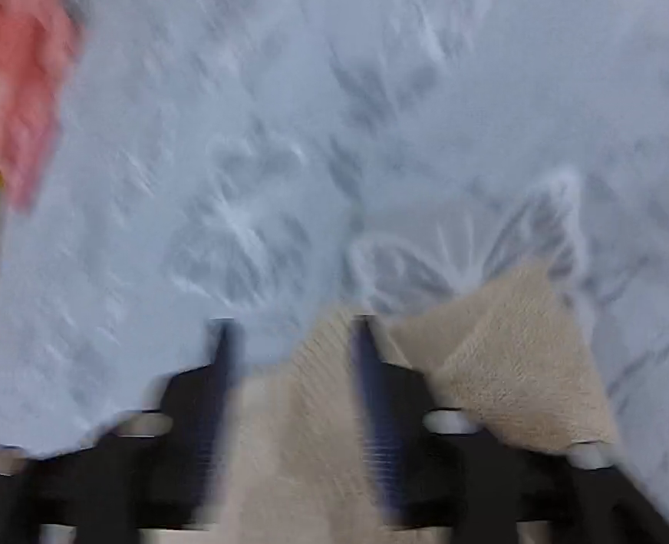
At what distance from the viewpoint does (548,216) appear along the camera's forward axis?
6.62 inches

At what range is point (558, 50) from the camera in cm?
17.5

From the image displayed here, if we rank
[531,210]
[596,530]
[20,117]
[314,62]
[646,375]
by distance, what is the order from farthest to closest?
[20,117]
[314,62]
[531,210]
[646,375]
[596,530]

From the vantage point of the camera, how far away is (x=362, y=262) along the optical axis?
228 mm

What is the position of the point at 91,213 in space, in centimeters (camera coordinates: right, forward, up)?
(-30.4, 54.0, 6.9)

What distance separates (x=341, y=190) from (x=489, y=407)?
5.61 inches

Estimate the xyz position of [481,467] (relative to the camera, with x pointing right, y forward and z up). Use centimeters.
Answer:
(2.4, 7.0, -3.2)

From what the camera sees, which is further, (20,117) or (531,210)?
(20,117)

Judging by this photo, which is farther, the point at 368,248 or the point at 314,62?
the point at 314,62

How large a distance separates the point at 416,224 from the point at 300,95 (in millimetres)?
138

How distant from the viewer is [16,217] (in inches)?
38.67

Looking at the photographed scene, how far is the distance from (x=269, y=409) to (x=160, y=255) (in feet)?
0.648

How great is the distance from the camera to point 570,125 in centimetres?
16.7

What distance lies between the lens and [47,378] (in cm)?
52.9

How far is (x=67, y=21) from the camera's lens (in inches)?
40.28

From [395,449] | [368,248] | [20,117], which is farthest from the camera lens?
[20,117]

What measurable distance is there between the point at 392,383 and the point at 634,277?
0.104 m

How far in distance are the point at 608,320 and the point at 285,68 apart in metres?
0.268

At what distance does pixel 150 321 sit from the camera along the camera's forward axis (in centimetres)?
36.2

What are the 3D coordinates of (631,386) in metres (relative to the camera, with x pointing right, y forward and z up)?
(0.099, 0.133, -0.041)

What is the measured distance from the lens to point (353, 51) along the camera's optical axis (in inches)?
10.54

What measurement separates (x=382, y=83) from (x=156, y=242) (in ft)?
0.788

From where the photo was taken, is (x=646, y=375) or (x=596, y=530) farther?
(x=646, y=375)
